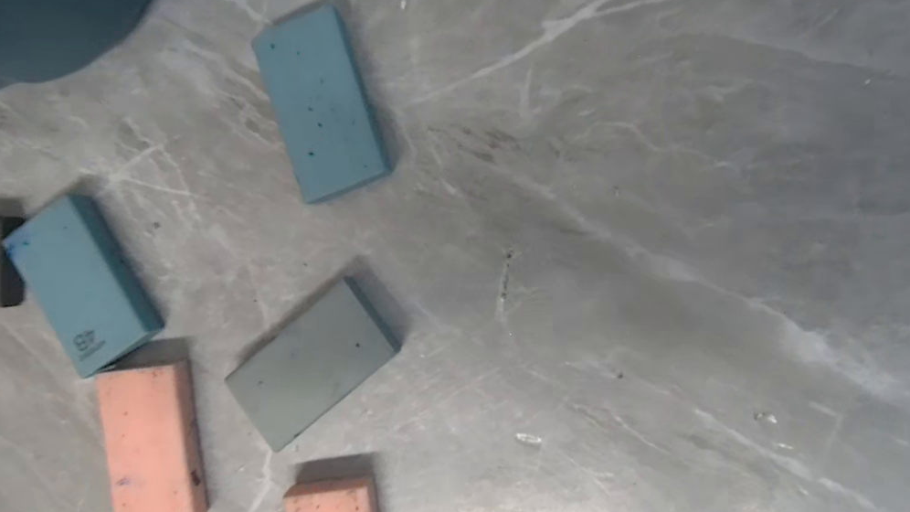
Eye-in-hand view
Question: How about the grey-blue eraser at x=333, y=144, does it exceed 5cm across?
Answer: no

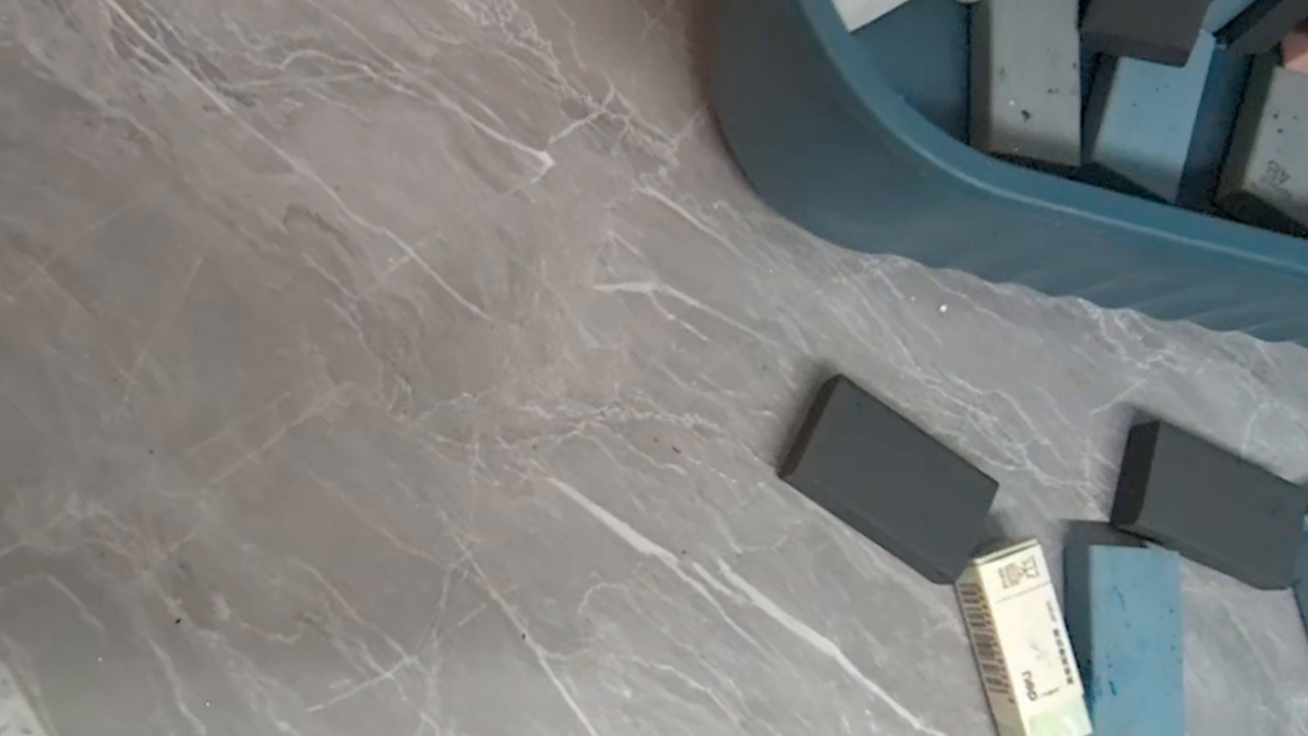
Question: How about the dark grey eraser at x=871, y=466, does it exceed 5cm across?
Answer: no

